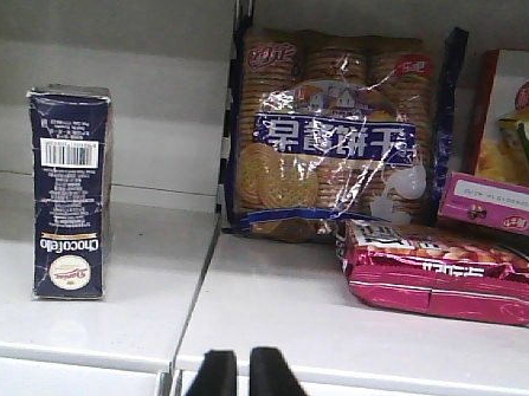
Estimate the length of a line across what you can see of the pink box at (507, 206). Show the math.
Real span ≈ 3.2 cm
Edges: (502, 230), (512, 185)
Apparent span = sqrt((512 - 502)^2 + (230 - 185)^2) = 46 px
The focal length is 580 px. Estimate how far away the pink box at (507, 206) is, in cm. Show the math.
Distance from the camera = focal length * real span / apparent span = 580 * 3.2 / 46 = 40.3 cm
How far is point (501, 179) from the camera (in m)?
0.536
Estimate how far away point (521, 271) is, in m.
0.356
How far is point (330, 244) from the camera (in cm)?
51.8
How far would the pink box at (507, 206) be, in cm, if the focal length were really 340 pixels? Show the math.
Distance from the camera = focal length * real span / apparent span = 340 * 3.2 / 46 = 23.7 cm
